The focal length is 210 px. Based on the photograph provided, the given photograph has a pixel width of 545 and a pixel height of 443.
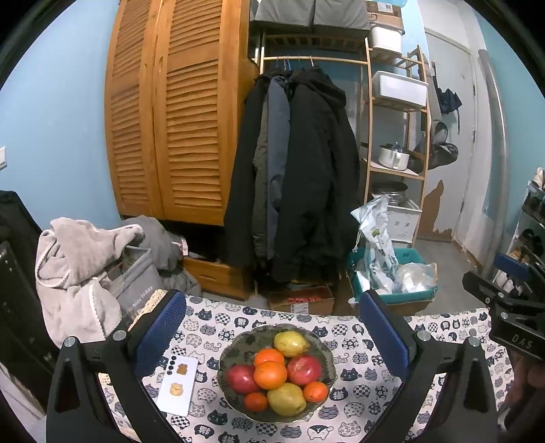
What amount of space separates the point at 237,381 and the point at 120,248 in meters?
0.560

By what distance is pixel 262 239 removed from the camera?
2.390ft

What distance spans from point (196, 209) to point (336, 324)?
0.686 meters

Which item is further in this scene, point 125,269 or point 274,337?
point 125,269

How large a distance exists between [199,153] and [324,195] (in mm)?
484

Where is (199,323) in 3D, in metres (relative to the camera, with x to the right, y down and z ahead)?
(-0.190, 0.250, 0.496)

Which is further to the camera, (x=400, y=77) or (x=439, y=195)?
(x=439, y=195)

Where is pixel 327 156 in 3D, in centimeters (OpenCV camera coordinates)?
(18.1, -23.5, 62.6)

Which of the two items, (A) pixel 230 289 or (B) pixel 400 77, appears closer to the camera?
(B) pixel 400 77

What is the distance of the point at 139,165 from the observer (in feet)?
2.632

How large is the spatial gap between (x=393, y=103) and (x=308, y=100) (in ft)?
1.558

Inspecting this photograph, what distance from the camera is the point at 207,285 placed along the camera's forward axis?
102.7 cm

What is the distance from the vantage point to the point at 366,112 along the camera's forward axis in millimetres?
904

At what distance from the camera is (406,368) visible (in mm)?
51

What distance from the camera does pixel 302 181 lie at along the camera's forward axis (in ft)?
2.027

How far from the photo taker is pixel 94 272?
44.6 centimetres

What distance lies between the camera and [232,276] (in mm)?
958

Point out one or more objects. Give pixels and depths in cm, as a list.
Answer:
- louvred wooden wardrobe (177, 119): 67.9 cm
- white phone (178, 384): 33.0 cm
